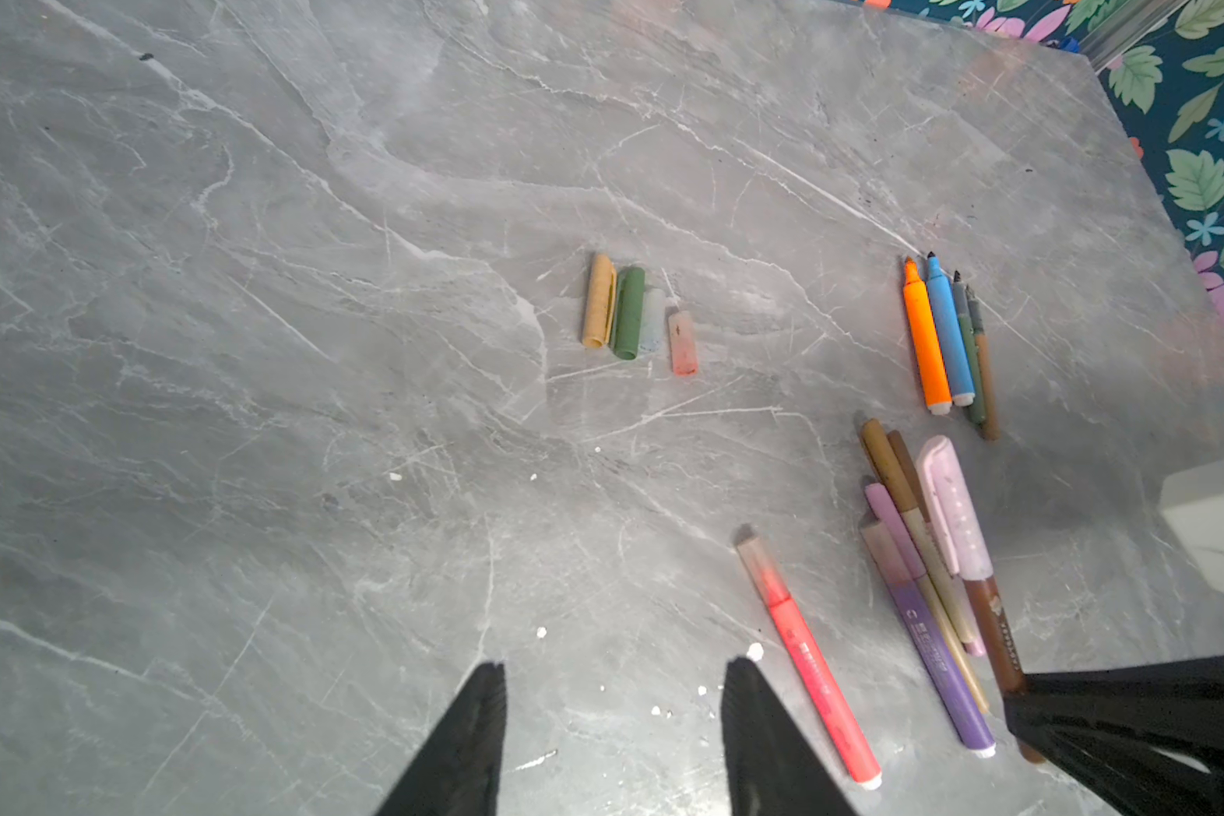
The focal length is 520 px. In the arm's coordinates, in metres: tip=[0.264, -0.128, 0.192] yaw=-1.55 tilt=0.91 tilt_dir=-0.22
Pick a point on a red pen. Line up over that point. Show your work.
Red pen: pixel (786, 615)
Spot straight below the gripper: (505, 657)
Offset right in the picture ≈ 0.151 m
Offset up in the picture ≈ 0.017 m
Picture right, in the arm's axes = (cos(yaw), sin(yaw)) = (cos(-1.55), sin(-1.55)) = (0.021, -1.000)
Picture up, in the arm's axes = (-sin(yaw), cos(yaw)) = (1.000, 0.021)
Move = offset right · picture right + offset up · picture up = 0.151 · (0.021, -1.000) + 0.017 · (1.000, 0.021) = (0.020, -0.151) m
Goal = tip + move = (0.264, -0.128) + (0.020, -0.151) = (0.284, -0.279) m
Distance to move = √(0.020² + (-0.151)²) = 0.152 m
Lined up to begin with (within 0.02 m)? 0.152 ≥ 0.02, so no
